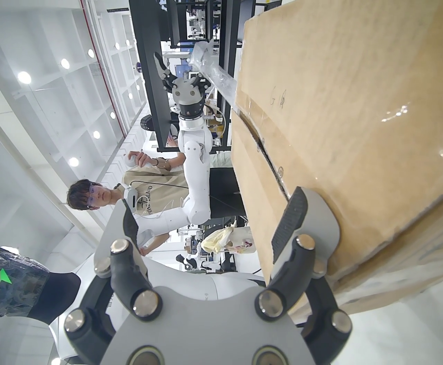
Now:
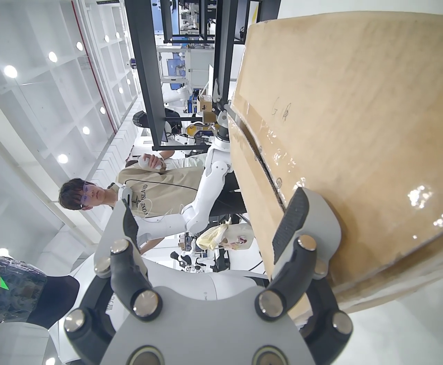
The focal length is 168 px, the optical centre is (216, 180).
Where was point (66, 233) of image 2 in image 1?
[75, 234]
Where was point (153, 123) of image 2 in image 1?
[157, 126]
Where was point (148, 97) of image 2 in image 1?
[153, 99]
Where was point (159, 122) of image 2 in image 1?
[164, 124]
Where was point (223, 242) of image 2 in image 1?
[228, 245]
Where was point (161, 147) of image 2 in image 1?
[165, 148]
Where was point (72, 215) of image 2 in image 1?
[80, 217]
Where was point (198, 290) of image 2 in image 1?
[199, 290]
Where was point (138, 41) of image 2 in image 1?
[143, 44]
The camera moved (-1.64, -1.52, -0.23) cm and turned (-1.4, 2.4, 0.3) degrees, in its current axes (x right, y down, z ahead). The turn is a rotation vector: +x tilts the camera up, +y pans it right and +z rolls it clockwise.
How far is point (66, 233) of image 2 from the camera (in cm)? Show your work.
In image 1: (75, 234)
Lens distortion: too large to triangulate
Estimated depth ≈ 337.3 cm
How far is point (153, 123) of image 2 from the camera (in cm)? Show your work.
In image 1: (157, 126)
Lens distortion: small
Corrected for the turn = (157, 126) rotated by (1.4, -2.4, -0.3) degrees = (148, 121)
Disparity in x = 148 - 153 = -5 px, too small to triangulate
Estimated depth ≈ 75.0 cm
